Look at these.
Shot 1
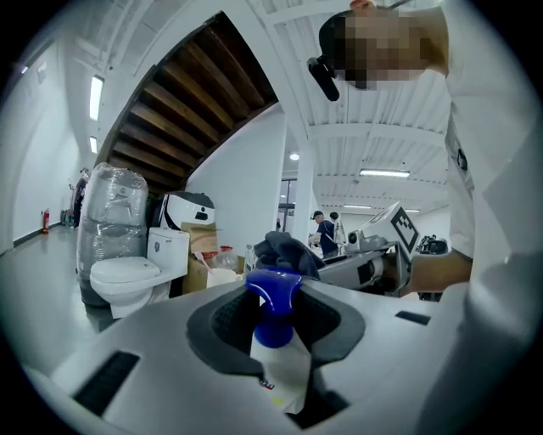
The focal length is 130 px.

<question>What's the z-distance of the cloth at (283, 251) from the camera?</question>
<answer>0.13 m.</answer>
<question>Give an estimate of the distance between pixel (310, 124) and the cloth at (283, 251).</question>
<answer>That's roughly 2.44 m.</answer>
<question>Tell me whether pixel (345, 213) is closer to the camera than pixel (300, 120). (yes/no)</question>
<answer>No</answer>
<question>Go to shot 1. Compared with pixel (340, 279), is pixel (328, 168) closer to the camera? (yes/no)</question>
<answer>No</answer>
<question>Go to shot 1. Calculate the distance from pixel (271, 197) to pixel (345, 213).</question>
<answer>Somewhere around 4.96 m.</answer>
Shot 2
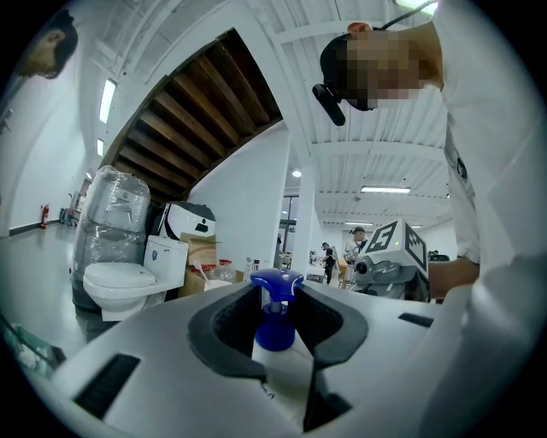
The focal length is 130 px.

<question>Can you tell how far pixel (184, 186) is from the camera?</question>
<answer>The depth is 1.85 m.</answer>
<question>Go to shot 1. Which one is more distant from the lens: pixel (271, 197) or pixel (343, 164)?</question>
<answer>The more distant is pixel (343, 164).</answer>
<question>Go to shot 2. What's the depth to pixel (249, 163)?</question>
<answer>Estimated at 1.68 m.</answer>
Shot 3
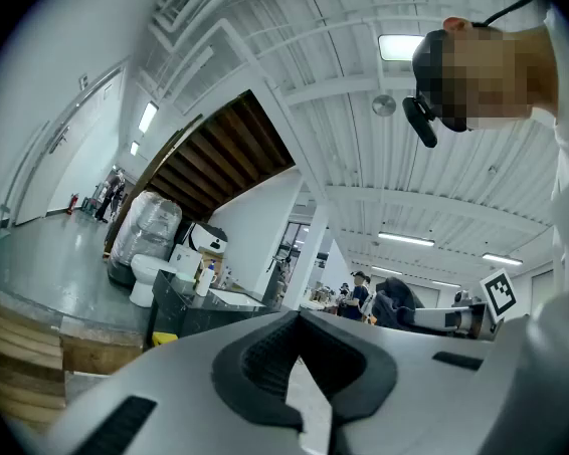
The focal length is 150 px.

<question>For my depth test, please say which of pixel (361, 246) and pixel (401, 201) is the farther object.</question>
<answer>It's pixel (361, 246).</answer>
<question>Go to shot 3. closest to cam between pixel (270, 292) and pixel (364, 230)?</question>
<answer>Pixel (270, 292) is nearer the lens.</answer>
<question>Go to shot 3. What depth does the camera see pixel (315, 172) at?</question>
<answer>Its depth is about 2.23 m.</answer>
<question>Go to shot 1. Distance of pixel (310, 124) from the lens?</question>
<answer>That's 1.85 m.</answer>
